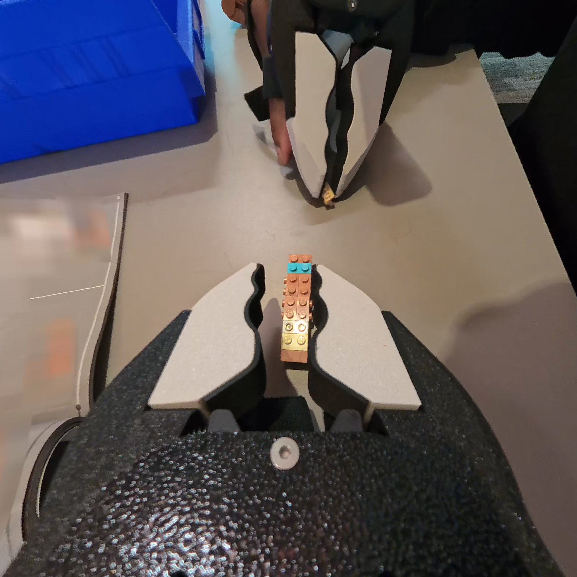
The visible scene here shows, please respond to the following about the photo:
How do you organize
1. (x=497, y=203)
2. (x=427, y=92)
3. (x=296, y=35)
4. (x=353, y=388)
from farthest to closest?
(x=427, y=92) → (x=497, y=203) → (x=296, y=35) → (x=353, y=388)

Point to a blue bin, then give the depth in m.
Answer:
[93, 78], 0.197 m

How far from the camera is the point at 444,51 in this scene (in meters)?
0.251

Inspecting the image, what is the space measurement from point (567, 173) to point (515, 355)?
139 millimetres

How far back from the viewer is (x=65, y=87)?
0.199 meters

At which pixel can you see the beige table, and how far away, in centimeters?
(193,231), 20.1 centimeters

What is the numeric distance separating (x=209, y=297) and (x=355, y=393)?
2.58 inches

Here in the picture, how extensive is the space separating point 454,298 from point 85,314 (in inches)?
10.12

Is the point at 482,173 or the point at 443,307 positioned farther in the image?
the point at 482,173

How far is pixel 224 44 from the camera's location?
11.88 inches

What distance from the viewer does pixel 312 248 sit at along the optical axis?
18.5 cm

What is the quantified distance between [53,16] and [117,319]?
205mm

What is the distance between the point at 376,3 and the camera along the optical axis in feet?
0.459

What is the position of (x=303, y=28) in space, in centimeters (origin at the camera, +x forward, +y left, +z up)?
(13.9, -0.9, 15.0)

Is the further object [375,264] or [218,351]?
[375,264]

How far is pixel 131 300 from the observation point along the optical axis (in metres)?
0.182

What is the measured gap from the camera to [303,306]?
0.152m

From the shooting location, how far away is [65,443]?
0.148 m

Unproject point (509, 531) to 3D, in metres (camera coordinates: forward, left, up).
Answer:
(0.042, -0.039, -0.043)
